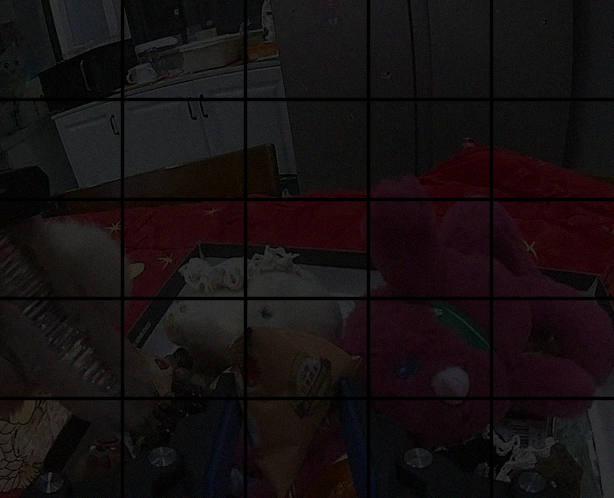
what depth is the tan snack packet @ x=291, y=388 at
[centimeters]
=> I'd estimate 9.9 centimeters.
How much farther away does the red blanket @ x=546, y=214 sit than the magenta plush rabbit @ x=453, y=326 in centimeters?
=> Around 19.4 centimeters deeper.
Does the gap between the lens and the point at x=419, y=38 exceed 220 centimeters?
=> No.
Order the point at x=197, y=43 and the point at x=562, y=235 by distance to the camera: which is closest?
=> The point at x=562, y=235, by the look of it.
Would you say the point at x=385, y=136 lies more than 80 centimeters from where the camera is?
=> Yes.
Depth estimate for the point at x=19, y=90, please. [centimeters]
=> Roughly 150.9 centimeters from the viewpoint.
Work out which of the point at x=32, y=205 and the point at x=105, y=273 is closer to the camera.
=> Pretty sure it's the point at x=32, y=205.
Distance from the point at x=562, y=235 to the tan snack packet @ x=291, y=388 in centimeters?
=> About 32.4 centimeters.
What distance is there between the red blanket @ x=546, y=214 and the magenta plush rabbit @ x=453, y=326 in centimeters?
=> Best guess: 27.9 centimeters.
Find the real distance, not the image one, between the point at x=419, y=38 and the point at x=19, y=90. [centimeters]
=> Roughly 194.9 centimeters.
